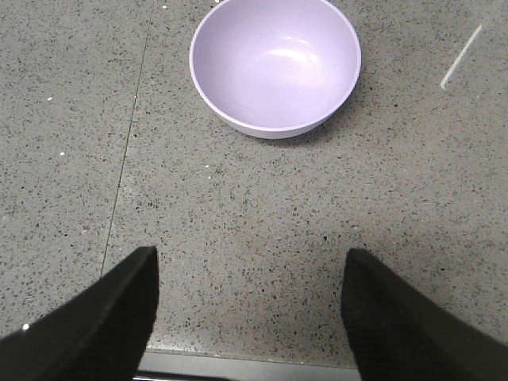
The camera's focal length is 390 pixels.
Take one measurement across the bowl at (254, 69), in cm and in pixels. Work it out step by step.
Real size ~ 13.0 cm
Endpoints: (190, 69), (359, 69)
Size in pixels = 359 - 190 = 169 px
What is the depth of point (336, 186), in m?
0.333
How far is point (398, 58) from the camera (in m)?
0.375
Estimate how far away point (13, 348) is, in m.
0.066
